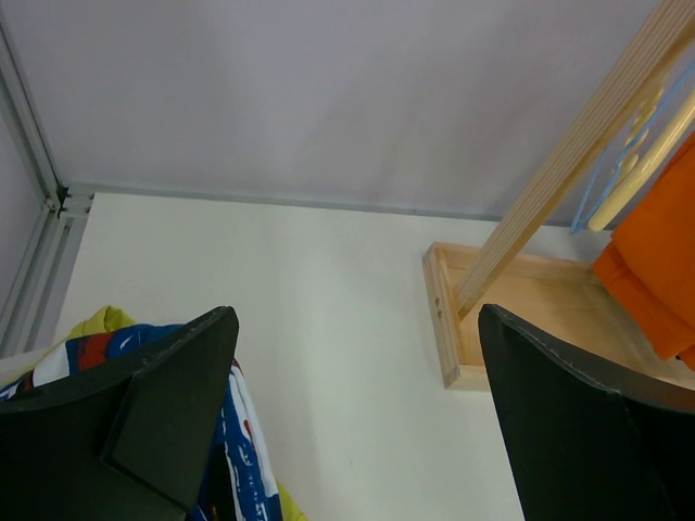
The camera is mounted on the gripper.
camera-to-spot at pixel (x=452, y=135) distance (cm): 71.2
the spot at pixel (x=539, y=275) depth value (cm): 77.4
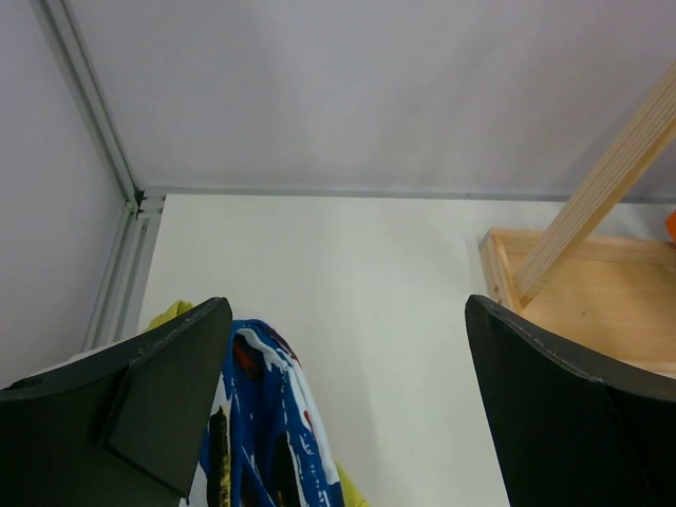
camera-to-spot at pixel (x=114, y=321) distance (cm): 57.2
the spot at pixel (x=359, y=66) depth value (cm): 57.8
